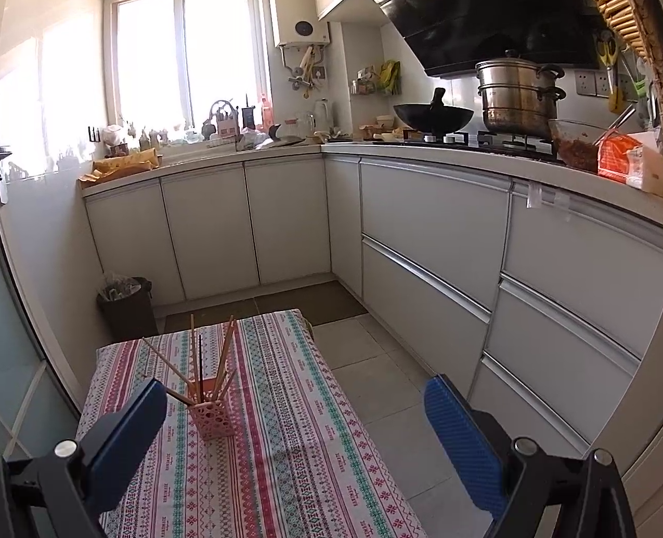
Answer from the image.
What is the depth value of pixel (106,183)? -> ~116.9 cm
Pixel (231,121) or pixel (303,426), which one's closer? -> pixel (303,426)
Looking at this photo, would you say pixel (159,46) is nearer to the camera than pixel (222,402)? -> no
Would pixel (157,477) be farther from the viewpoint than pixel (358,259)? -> no
